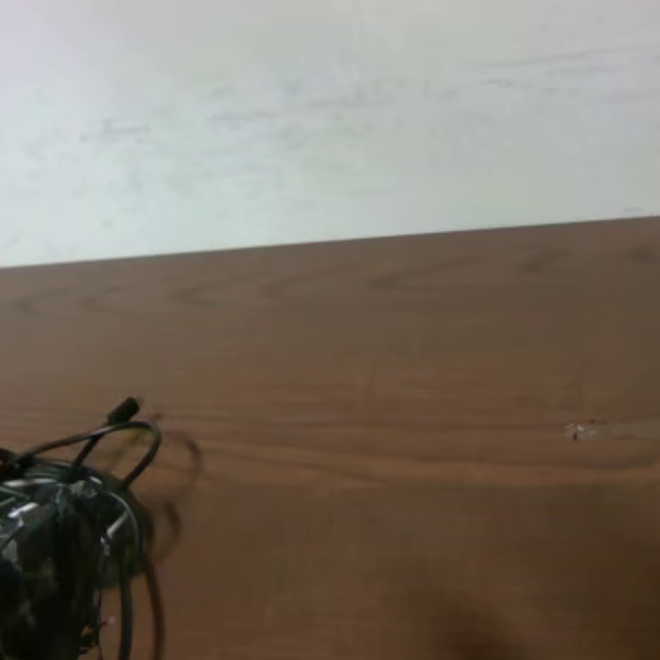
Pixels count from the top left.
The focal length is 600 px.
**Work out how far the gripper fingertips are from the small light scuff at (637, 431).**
27.4 cm

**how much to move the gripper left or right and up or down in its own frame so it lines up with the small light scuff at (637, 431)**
right by 13.9 cm; down by 11.8 cm

